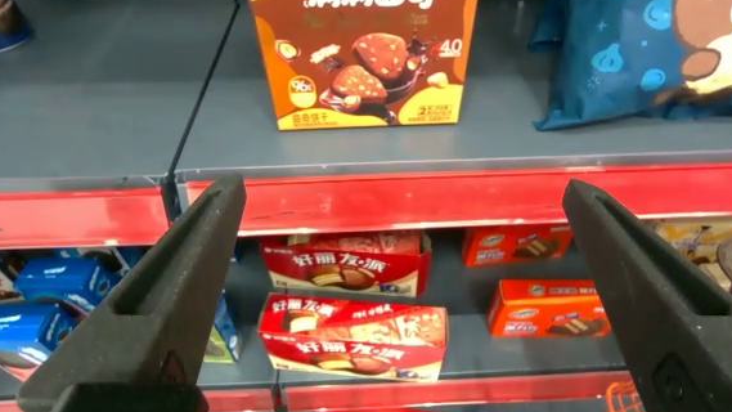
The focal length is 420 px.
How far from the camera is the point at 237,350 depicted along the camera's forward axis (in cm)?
63.1

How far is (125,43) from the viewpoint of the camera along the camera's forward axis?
16.22 inches

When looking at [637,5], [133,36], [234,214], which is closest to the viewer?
[234,214]

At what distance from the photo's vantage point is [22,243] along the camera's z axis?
12.46 inches

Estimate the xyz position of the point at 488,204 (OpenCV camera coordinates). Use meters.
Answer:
(0.089, -0.001, 0.303)

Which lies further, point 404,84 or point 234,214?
point 404,84

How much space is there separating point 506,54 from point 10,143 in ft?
1.356

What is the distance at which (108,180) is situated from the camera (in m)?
0.297

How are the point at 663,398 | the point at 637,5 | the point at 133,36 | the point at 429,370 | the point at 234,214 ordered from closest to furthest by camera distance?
the point at 663,398, the point at 234,214, the point at 637,5, the point at 133,36, the point at 429,370

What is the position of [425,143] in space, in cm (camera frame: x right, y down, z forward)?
(4.4, -4.6, 30.6)

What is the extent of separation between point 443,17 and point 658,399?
0.750 feet

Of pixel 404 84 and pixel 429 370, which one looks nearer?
pixel 404 84

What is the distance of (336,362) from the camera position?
0.584 m

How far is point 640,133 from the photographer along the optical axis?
0.302 meters

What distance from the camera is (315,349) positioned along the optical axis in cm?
56.5

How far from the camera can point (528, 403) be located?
64.7cm

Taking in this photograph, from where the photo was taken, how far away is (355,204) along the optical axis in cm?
30.2

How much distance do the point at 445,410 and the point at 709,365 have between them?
649 mm

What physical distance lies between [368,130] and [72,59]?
29.8 centimetres

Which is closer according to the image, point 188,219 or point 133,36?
point 188,219

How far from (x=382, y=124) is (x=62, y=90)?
0.919 ft

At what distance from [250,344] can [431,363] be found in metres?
0.275

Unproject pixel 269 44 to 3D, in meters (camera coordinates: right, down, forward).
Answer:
(-0.061, -0.102, 0.265)
